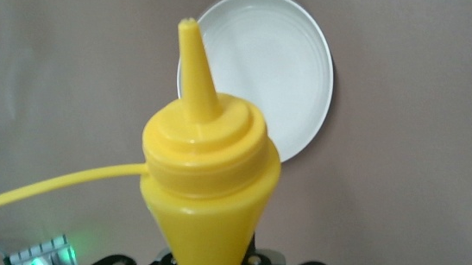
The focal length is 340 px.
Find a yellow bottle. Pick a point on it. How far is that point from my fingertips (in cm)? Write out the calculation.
Where the fingertips would meet: pixel (230, 236), depth ≈ 16.4 cm
Yellow bottle: pixel (209, 184), depth ≈ 8.5 cm
Forward = object depth - fingertip depth = 8.5 - 16.4 = -7.9 cm
Right of the fingertips ≈ 0.0 cm
Down from the fingertips ≈ -4.2 cm
Distance = sqrt(forward^2 + right^2 + down^2) = sqrt((-7.9)^2 + 0.0^2 + (-4.2)^2) = 8.9 cm
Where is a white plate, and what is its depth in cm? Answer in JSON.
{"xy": [268, 53], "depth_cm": 39.1}
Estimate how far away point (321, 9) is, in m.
0.367
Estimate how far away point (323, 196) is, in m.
0.375
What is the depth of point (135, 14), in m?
0.492
